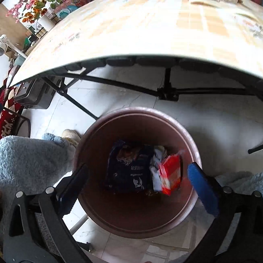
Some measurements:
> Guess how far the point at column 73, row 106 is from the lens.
81.1 cm or so.
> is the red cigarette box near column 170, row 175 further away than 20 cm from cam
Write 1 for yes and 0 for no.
1
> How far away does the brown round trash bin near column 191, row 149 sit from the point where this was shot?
About 19.3 cm from the camera.
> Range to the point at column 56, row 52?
Approximately 14.7 cm.
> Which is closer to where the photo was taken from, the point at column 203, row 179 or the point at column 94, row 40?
Going with the point at column 203, row 179.
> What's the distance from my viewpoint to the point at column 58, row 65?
It's roughly 12.1 cm from the lens.
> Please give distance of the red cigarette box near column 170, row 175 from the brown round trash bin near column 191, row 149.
Approximately 11.9 cm.
